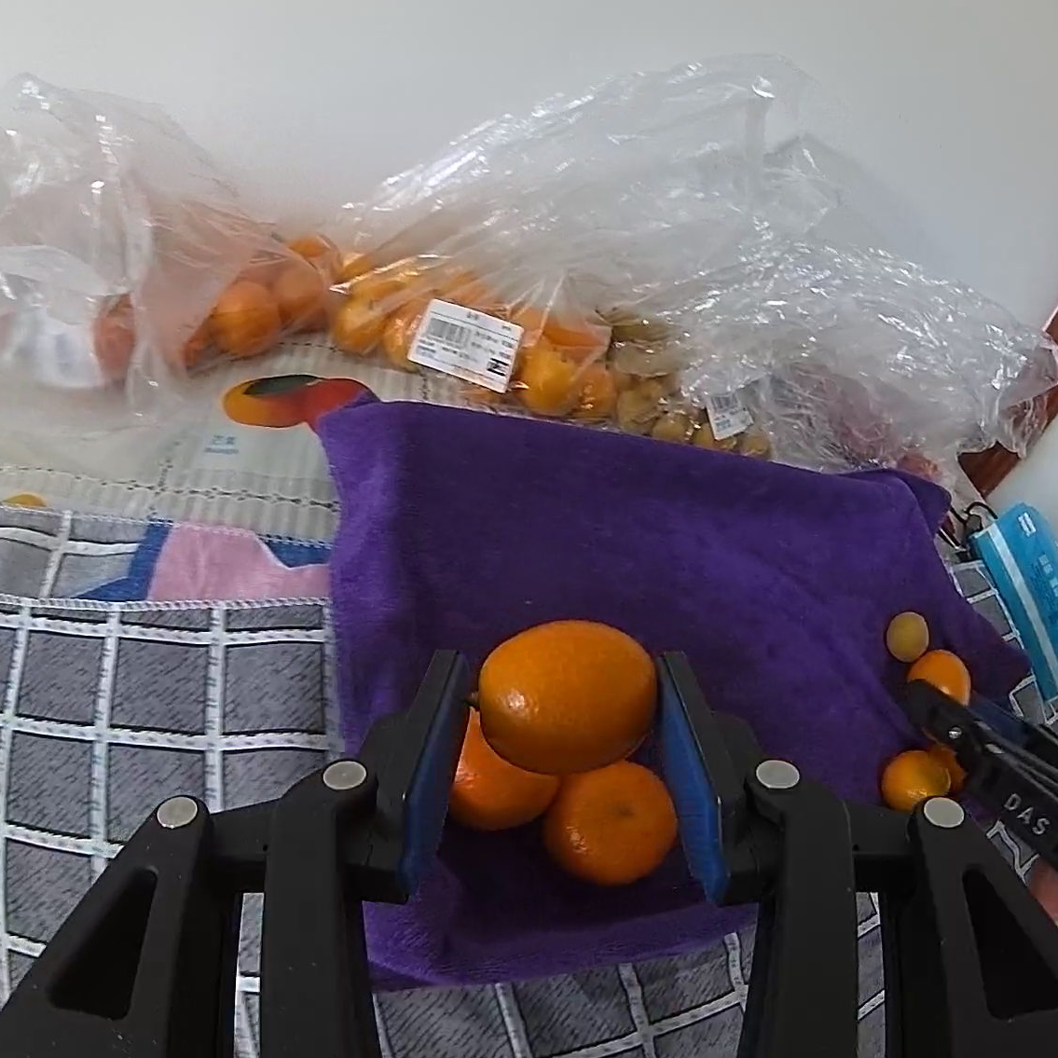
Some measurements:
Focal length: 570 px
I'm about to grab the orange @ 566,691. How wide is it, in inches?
1.3
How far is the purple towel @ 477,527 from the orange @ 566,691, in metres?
0.139
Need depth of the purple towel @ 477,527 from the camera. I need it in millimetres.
231
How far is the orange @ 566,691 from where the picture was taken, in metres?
0.100
